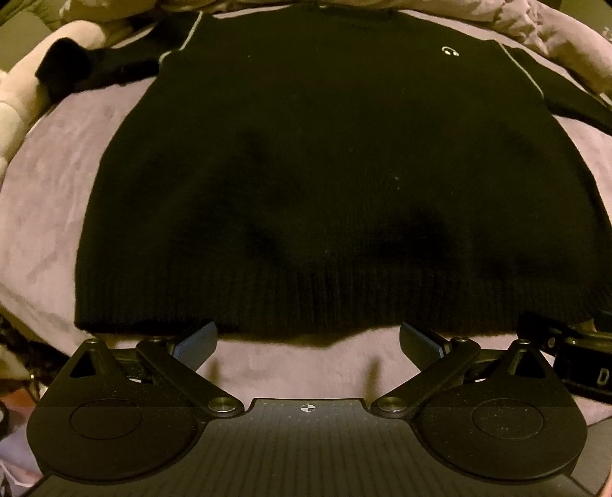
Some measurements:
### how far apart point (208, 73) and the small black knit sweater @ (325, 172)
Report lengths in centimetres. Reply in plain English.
A straight line from point (208, 73) to the small black knit sweater @ (325, 172) would be 22.3 centimetres long.

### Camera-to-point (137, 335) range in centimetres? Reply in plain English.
The distance from the camera to point (137, 335) comes out to 17.9 centimetres.

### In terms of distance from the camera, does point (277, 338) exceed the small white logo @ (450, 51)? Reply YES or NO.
NO.

